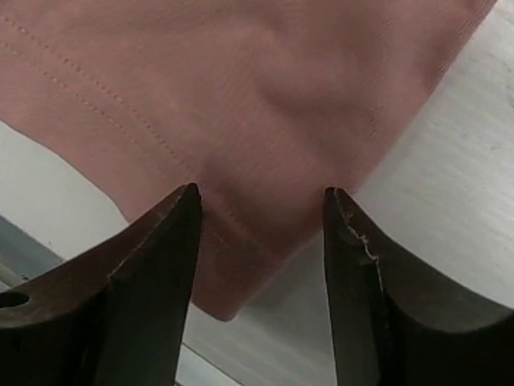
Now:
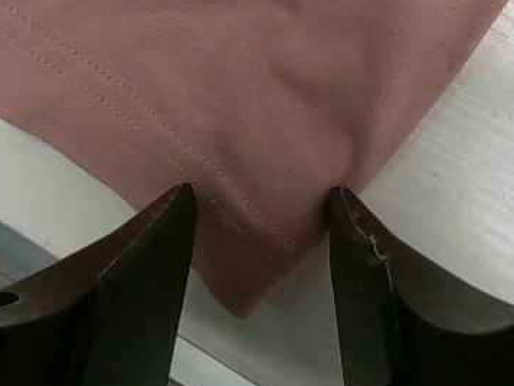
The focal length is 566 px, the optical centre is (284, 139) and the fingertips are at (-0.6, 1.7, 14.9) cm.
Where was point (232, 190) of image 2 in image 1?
[217, 200]
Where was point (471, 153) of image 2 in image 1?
[443, 172]
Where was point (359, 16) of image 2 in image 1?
[338, 38]
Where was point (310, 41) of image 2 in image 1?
[292, 60]
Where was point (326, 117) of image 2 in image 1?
[308, 131]
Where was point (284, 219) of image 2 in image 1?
[265, 228]
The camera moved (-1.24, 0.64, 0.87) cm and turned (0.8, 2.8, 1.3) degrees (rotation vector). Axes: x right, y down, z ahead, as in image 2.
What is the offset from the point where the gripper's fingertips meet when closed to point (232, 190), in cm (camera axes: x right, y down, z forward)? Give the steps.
Same point in image 1: (217, 200)
Lens distortion: small
With the camera's turn undone = (217, 200) rotated by (-0.8, -2.8, -1.3) degrees = (190, 210)
Disparity in x = 190 - 232 = -42 px
Pixels from centre = 190 - 284 = -94 px
Depth = (focal length · move right - pixels from centre · move ahead) / disparity = (566 · (-1.24) - (-94) · 0.87) / (-42) = (-701.84 - (-81.78)) / (-42) = -620.06 / (-42) = 14.8 cm
Right of the camera = (x - centre x) · depth / focal length = (232 - 284) · 14.8 / 566 = -1.4 cm
Down from the camera = (y - centre y) · depth / focal length = (190 - 139) · 14.8 / 566 = 1.3 cm
Offset = (right, down, depth) - fingertips = (-1.4, 1.3, 14.8) - (-0.6, 1.7, 14.9) = (-0.8, -0.4, -0.1) cm
Between the fingers? yes
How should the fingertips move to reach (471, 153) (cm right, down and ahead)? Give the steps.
Same point in image 1: (443, 172)
Lens distortion: small
With the camera's turn undone = (443, 172) rotated by (-0.8, -2.8, -1.3) degrees = (414, 176)
Disparity in x = 414 - 471 = -57 px
Pixels from centre = 414 - 284 = 130 px
Depth = (focal length · move right - pixels from centre · move ahead) / disparity = (566 · (-1.24) - 130 · 0.87) / (-57) = (-701.84 - 113.1) / (-57) = -814.94 / (-57) = 14.3 cm
Right of the camera = (x - centre x) · depth / focal length = (471 - 284) · 14.3 / 566 = 4.7 cm
Down from the camera = (y - centre y) · depth / focal length = (153 - 139) · 14.3 / 566 = 0.4 cm
Offset = (right, down, depth) - fingertips = (4.7, 0.4, 14.3) - (-0.6, 1.7, 14.9) = (5.3, -1.3, -0.6) cm
Between the fingers? no
